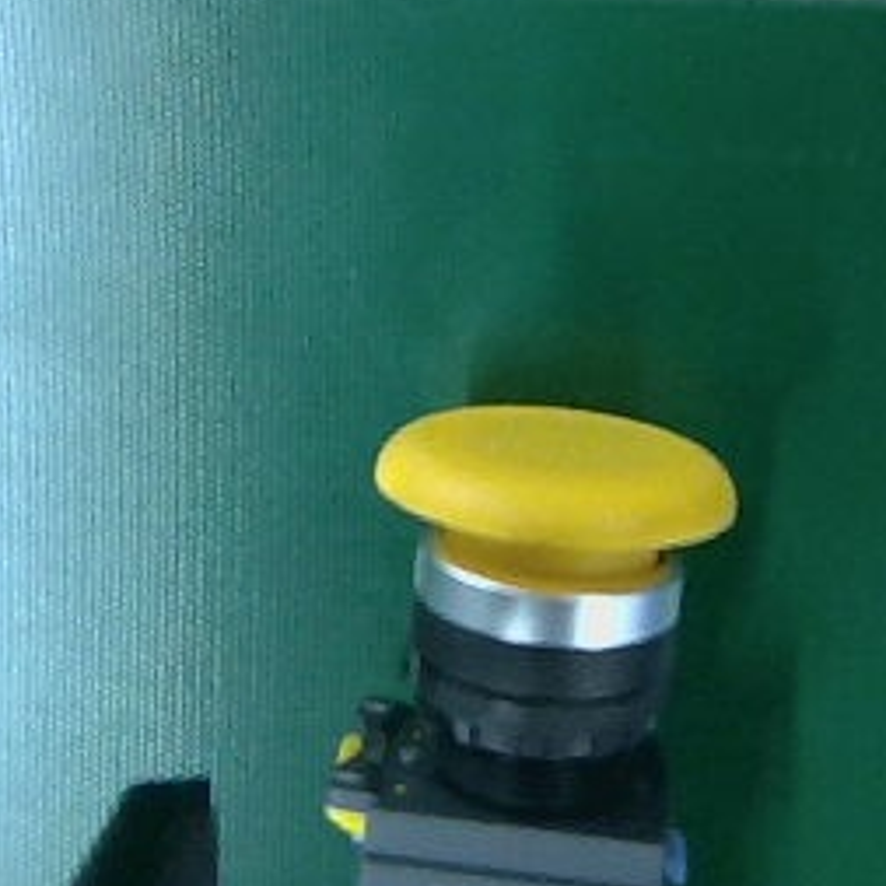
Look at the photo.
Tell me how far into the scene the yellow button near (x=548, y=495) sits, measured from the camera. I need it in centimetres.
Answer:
Roughly 17.5 centimetres.
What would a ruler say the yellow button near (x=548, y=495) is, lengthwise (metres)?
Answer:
Roughly 0.039 metres.
